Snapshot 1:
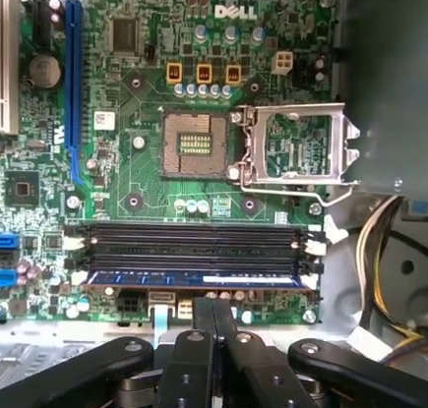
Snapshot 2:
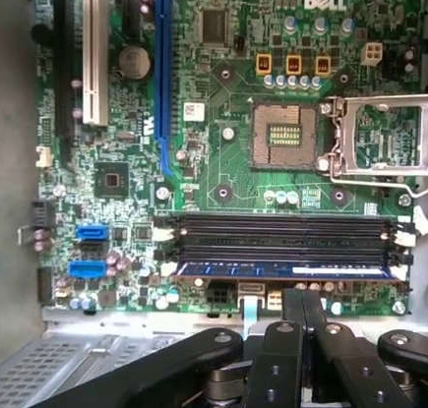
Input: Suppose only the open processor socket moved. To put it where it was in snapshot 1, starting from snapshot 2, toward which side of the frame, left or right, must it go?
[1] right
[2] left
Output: [2] left
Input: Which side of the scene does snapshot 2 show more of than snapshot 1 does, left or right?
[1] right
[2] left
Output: [2] left
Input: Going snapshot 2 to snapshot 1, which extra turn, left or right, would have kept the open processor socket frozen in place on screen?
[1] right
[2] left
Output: [2] left
